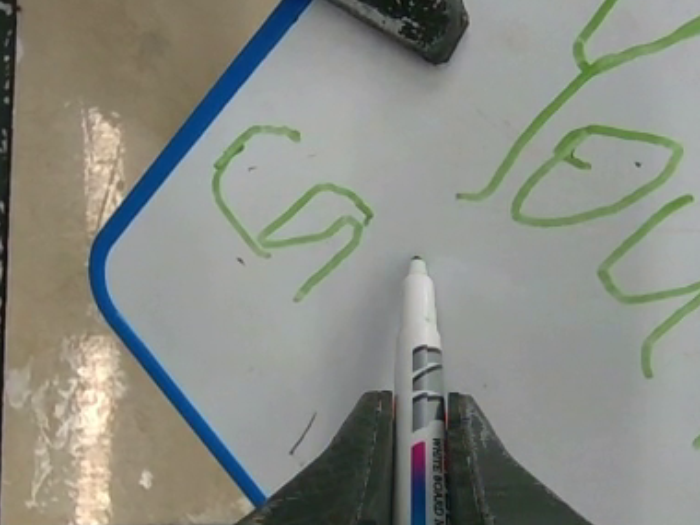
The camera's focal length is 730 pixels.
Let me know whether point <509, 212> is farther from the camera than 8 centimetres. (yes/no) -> Yes
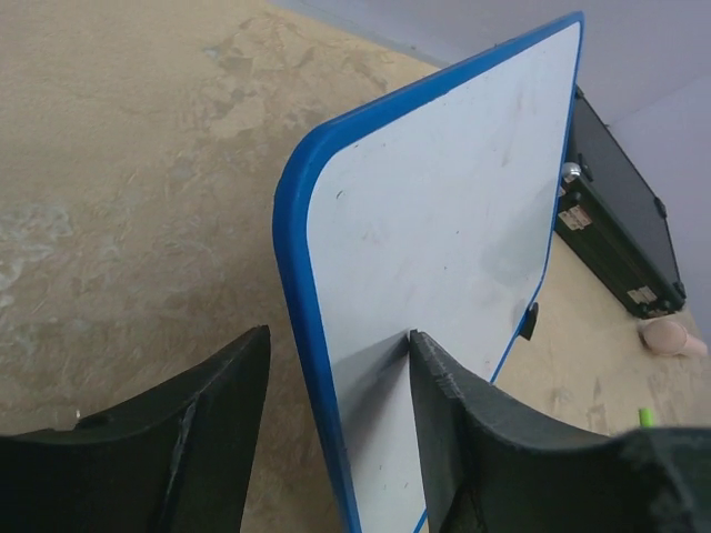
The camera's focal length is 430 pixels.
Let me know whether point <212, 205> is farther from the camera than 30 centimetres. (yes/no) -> No
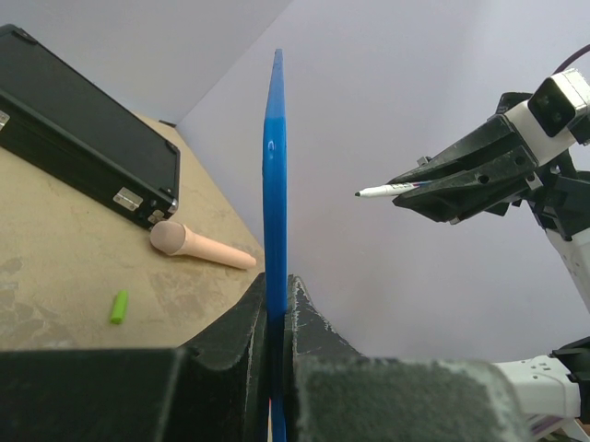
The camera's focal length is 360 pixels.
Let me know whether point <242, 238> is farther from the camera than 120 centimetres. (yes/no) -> No
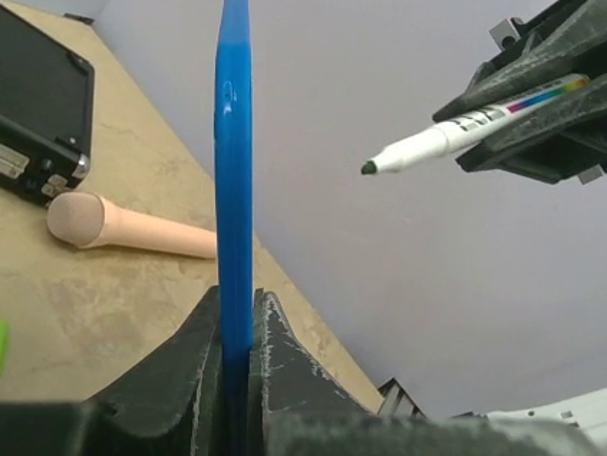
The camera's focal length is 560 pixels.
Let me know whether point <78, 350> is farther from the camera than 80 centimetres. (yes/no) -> No
